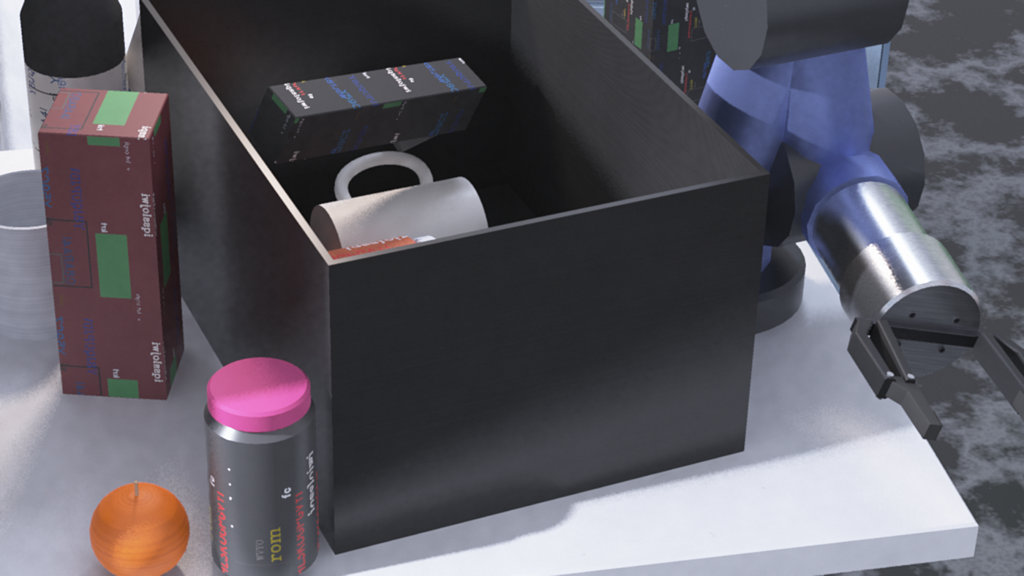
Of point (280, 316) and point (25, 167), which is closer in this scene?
point (280, 316)

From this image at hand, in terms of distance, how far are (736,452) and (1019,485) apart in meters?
1.068

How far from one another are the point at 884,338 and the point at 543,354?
22.2 centimetres

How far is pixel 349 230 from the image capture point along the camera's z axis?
1714 millimetres

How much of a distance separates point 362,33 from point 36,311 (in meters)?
0.325

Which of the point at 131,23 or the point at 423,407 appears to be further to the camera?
the point at 131,23

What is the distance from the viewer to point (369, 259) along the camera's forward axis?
1.411 metres

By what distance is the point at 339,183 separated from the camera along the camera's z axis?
1.768 m

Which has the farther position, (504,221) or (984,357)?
(504,221)

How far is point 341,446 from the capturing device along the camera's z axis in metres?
1.475

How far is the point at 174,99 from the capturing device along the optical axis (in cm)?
167.0

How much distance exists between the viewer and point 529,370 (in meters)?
1.507

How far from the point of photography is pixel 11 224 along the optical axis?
5.757 ft

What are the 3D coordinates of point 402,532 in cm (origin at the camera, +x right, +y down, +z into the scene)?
(-7.1, 15.9, 153.2)

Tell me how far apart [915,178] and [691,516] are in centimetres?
31.6

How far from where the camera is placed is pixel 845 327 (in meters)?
1.759

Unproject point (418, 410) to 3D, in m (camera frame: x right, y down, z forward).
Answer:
(-0.059, 0.077, 1.485)
